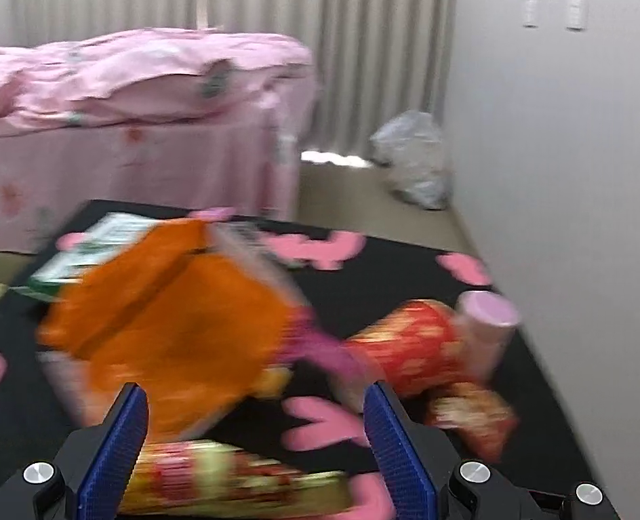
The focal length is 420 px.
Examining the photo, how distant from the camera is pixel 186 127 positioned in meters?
0.594

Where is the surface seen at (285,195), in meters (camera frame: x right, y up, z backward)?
(-0.060, 0.116, -0.747)

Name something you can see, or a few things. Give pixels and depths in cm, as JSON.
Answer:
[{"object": "cup", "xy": [489, 323], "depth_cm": 31.7}, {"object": "table", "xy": [415, 276], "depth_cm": 48.4}, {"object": "bed", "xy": [66, 147], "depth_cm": 60.3}]

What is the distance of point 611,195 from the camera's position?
28.76 inches

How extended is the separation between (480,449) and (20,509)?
29.8 cm

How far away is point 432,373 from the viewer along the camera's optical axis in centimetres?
29.2

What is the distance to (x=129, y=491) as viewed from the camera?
169 millimetres

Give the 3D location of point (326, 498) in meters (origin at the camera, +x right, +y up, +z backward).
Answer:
(0.007, -0.128, -0.201)

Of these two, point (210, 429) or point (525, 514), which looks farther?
point (210, 429)

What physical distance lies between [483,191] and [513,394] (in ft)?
4.392

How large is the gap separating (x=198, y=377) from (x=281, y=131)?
600mm

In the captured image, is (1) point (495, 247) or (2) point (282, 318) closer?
(2) point (282, 318)

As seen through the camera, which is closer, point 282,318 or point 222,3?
point 282,318

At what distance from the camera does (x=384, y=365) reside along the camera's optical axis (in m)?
0.273

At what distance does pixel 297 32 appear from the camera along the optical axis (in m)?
2.081

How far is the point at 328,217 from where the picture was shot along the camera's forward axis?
171.7 centimetres

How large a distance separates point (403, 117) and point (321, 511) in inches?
79.66

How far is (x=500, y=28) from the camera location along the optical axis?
4.333 ft
